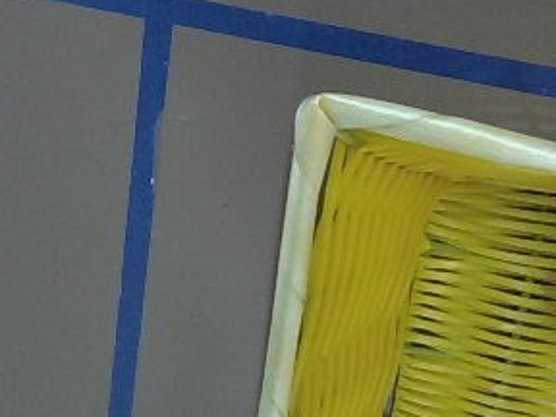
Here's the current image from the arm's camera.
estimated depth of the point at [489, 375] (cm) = 31.9
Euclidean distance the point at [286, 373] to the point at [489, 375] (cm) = 9.0
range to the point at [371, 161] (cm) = 25.4
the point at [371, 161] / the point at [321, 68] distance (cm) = 5.4
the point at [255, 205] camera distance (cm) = 31.9
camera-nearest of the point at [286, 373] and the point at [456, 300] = point at [286, 373]
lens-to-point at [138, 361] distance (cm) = 35.6
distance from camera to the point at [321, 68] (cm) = 29.4
